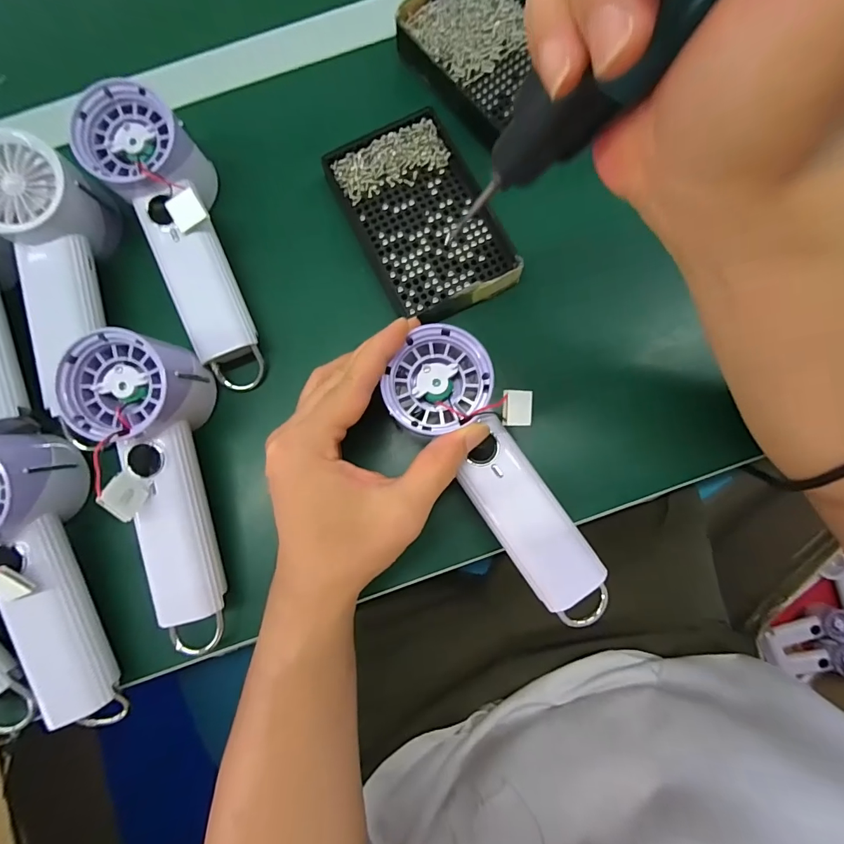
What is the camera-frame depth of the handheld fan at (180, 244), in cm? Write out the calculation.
Edge pixels: (88, 88), (264, 376)
True size across the line of sight ≈ 22.1 cm
Size in pixels = √((264 − 88)² + (376 − 88)²) = 338 px
Focal length ≈ 420 px
Distance = focal length × true size / size in pixels = 420 × 22.1 / 338 = 27.5 cm
